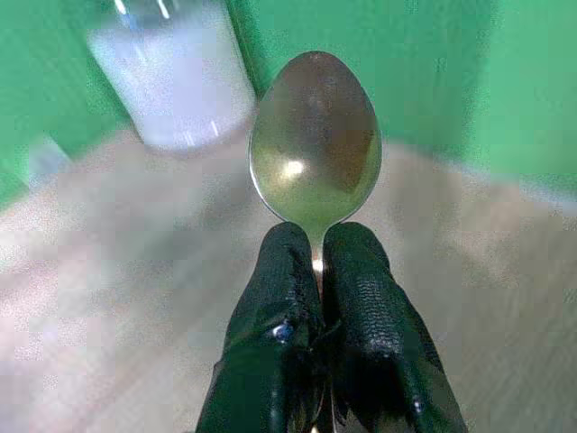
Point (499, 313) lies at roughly 19.0 cm from the camera.
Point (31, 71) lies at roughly 30.1 cm from the camera.
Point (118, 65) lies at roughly 28.3 cm from the camera.
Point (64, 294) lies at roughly 25.4 cm from the camera.
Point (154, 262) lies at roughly 25.7 cm from the camera.
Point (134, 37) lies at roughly 26.7 cm from the camera.
